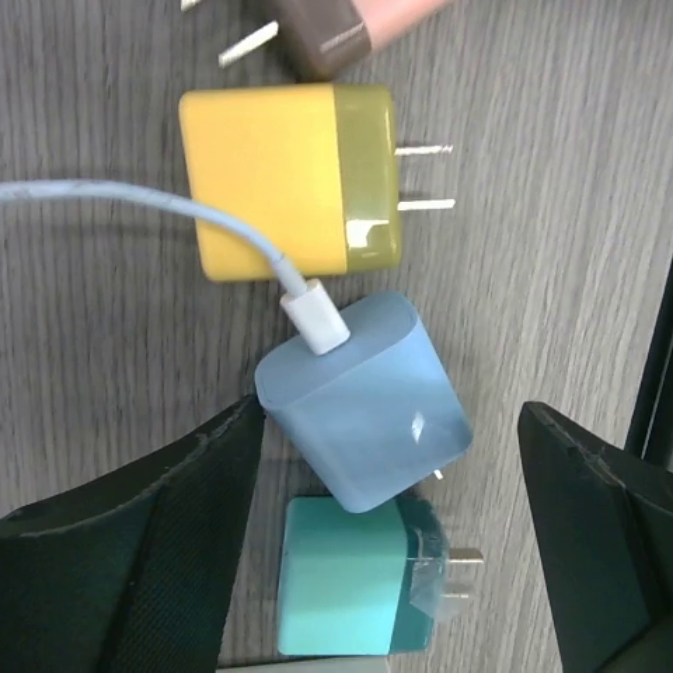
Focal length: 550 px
How far does the camera sit from the yellow cube adapter at pixel [296, 160], in inches? Return JSON.
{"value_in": 4.6}
Planning a pinch grasp: is the yellow cube adapter at pixel [296, 160] narrower than the 0.79 inches finger gap? Return JSON.
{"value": false}
